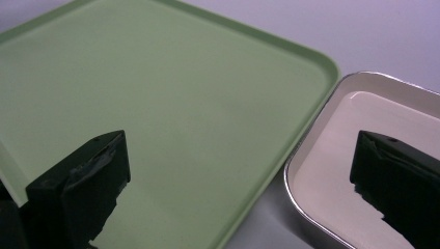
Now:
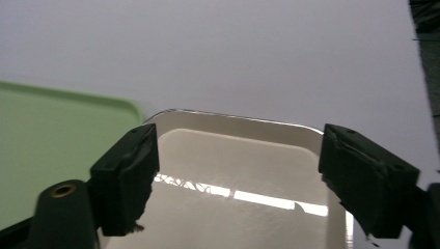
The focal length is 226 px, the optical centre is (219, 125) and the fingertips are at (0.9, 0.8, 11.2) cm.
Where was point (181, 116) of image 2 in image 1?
[373, 79]
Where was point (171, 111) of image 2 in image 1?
[366, 73]
